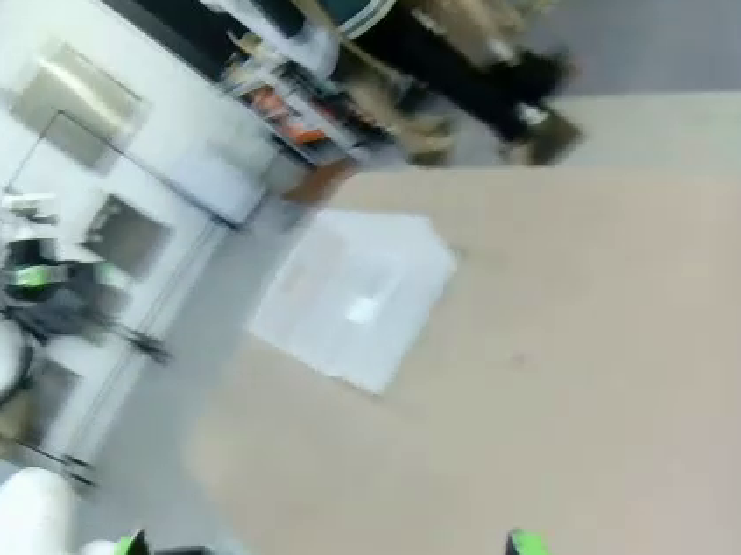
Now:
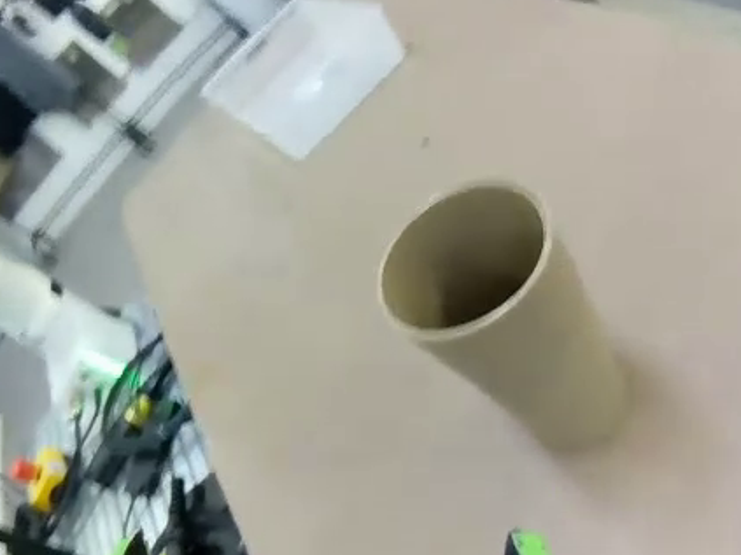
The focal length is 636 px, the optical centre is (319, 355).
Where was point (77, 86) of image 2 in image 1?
[81, 307]
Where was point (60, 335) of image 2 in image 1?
out of view
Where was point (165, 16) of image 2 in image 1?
[153, 223]
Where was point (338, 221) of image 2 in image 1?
[447, 461]
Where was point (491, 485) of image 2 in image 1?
out of view
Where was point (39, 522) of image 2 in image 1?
out of view
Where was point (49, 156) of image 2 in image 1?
[66, 378]
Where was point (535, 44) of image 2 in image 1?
[593, 231]
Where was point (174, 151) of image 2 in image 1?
[221, 386]
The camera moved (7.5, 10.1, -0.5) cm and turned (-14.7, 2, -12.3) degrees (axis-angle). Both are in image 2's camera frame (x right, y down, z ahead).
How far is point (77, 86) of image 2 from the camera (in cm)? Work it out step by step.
In image 1: (81, 307)
Lens distortion: too large to triangulate
Depth ≈ 340.3 cm
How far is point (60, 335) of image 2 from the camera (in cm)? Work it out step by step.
In image 1: out of view, so can't triangulate
Depth ≈ 95.4 cm
